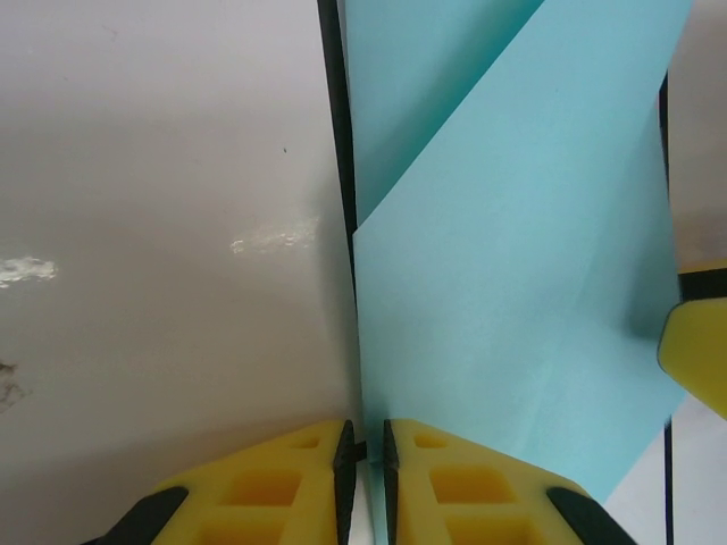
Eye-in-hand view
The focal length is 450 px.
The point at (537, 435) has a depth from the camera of 11 centimetres.
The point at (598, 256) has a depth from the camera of 12 centimetres.
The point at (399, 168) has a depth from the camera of 9 centimetres.
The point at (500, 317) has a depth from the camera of 11 centimetres.
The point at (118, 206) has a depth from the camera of 7 centimetres.
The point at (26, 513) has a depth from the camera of 7 centimetres.
